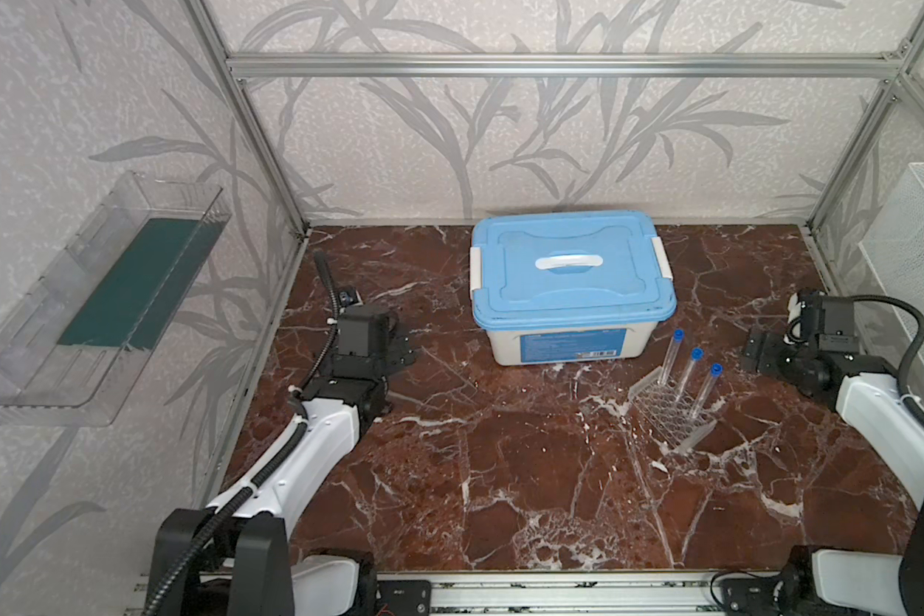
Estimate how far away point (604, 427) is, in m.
0.933
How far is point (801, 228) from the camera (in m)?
1.257
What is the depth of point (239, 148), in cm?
104.5
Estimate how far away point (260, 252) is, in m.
1.126
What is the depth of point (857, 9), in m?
0.917
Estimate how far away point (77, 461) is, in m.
0.682
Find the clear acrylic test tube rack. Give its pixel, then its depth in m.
(677, 423), 0.907 m
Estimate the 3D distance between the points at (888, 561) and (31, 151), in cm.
100.4
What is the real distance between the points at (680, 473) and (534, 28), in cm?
78.5
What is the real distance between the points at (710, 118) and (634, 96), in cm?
16.6
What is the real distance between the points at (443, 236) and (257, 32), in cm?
51.6
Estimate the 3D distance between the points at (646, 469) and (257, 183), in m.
0.931
